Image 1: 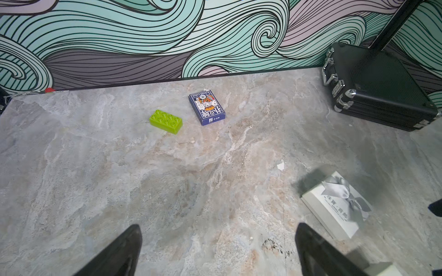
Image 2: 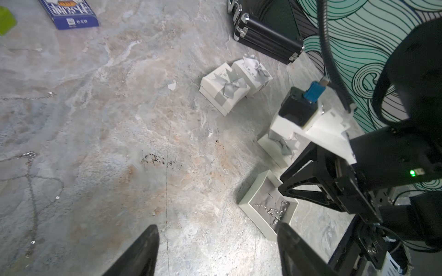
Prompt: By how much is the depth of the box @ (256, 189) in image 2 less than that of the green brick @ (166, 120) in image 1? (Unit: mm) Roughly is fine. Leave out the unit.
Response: 83

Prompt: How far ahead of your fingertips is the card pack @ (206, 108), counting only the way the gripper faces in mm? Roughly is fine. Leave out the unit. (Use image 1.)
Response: 298

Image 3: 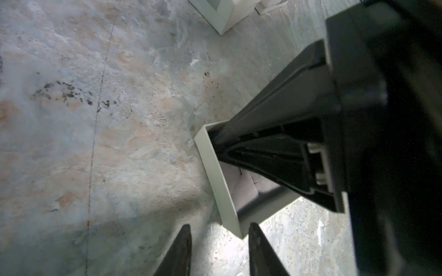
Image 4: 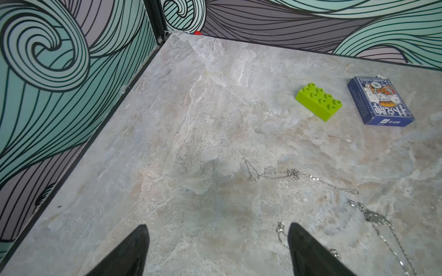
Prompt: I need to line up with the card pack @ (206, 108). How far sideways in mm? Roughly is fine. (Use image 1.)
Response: left 27

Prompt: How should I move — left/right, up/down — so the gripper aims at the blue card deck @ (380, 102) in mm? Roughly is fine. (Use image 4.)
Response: right 264; up 28

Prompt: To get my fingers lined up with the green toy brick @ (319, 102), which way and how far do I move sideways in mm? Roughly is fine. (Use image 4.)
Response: right 166

